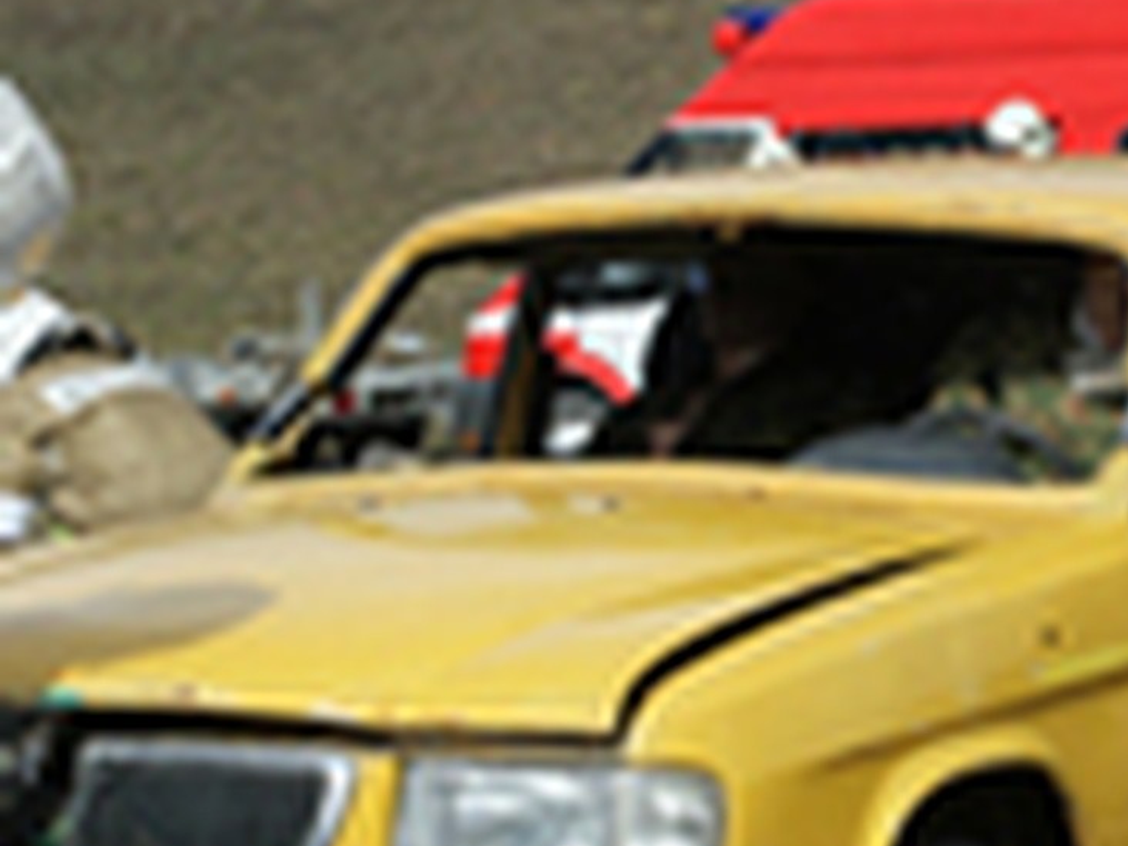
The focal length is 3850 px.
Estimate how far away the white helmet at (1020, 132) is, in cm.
1243.0
